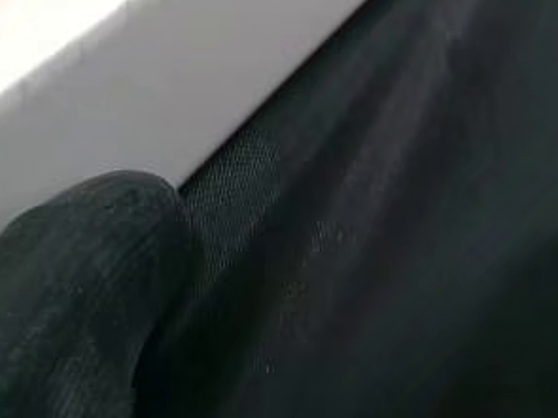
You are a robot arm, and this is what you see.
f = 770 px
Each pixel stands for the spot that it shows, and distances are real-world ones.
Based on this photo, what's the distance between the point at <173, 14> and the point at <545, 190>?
~6.2 cm
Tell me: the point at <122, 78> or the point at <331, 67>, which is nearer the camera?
the point at <122, 78>
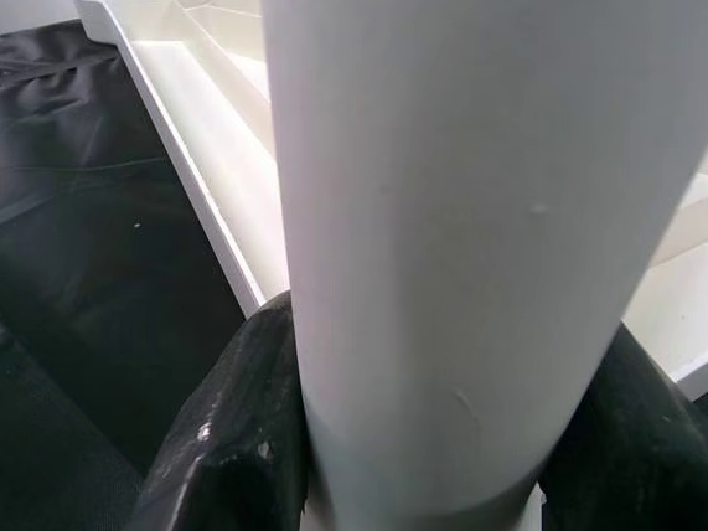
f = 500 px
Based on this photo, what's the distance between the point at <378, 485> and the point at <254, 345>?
~2.3 cm
